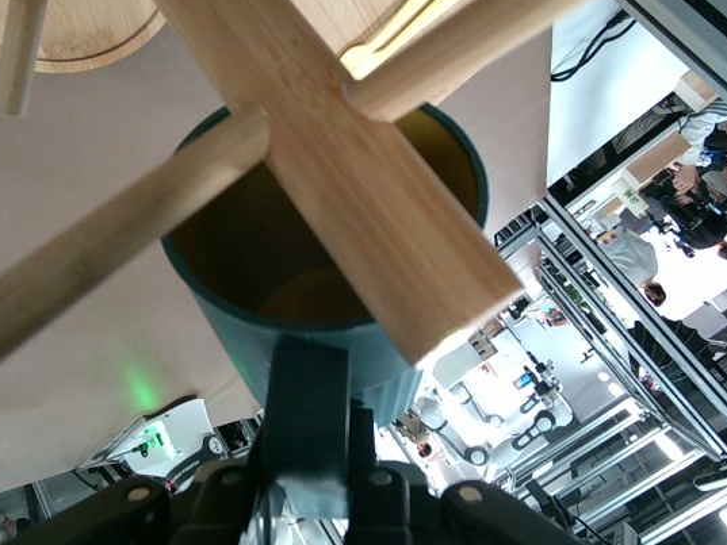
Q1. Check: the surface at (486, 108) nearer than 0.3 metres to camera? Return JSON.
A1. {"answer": false}

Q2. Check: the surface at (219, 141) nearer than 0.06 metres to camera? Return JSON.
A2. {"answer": false}

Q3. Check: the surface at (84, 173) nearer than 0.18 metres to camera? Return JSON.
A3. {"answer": false}

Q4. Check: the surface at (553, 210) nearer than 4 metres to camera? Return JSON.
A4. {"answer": true}

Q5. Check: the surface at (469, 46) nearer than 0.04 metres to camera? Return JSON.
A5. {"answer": false}

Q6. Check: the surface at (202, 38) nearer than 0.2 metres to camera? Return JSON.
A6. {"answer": true}

